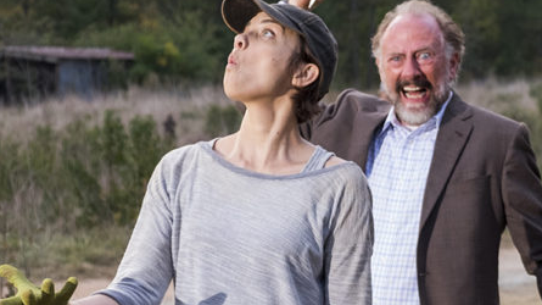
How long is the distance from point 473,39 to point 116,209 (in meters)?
35.3

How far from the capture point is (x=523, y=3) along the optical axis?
173 feet

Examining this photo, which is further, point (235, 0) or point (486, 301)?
point (486, 301)

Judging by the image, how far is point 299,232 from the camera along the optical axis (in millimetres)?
2062

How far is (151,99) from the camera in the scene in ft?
92.2

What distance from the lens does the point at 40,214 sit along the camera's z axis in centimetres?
1322

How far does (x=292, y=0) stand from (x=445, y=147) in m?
0.67

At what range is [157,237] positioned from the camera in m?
2.16

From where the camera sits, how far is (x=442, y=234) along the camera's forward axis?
3105 mm

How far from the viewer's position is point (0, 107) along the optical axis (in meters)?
26.1

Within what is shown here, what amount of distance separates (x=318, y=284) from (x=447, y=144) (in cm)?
118

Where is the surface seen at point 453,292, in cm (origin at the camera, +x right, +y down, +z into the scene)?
(48, 37, 304)

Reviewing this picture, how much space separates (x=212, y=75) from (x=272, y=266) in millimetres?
35748

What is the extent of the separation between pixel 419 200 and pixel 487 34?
4658cm

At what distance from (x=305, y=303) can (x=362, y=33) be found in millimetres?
41299

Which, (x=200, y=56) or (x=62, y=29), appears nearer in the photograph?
(x=200, y=56)

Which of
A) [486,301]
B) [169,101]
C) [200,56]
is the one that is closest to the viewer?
[486,301]

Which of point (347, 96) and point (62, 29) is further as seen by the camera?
point (62, 29)

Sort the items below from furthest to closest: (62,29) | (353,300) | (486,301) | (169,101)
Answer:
(62,29), (169,101), (486,301), (353,300)

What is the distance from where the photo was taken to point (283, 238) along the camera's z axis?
2.05 meters

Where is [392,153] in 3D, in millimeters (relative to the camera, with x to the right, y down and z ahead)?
(345, 1, 3296)

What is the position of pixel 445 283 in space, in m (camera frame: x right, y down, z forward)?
(0.46, 0.35, 3.05)

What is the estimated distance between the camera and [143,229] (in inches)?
85.5
